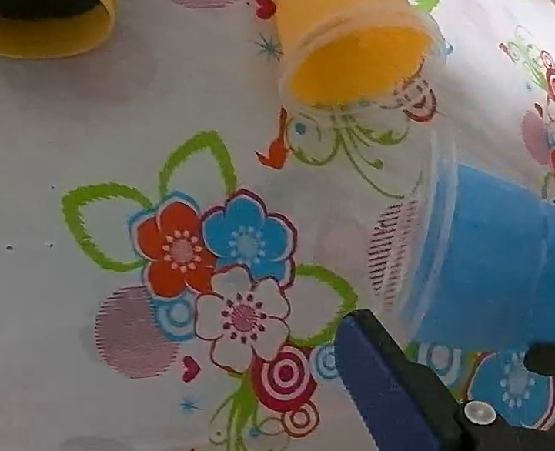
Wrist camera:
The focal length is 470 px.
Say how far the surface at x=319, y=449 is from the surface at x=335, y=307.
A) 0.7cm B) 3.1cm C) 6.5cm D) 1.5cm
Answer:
C)
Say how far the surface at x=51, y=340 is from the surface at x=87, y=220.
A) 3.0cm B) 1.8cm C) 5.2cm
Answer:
C)
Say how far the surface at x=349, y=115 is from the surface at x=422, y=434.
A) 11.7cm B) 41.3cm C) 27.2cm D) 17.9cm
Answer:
D)
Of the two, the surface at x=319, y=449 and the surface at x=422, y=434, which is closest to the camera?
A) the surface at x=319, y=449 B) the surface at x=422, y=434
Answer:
B)
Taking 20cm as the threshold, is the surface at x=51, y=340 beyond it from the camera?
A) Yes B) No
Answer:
B)
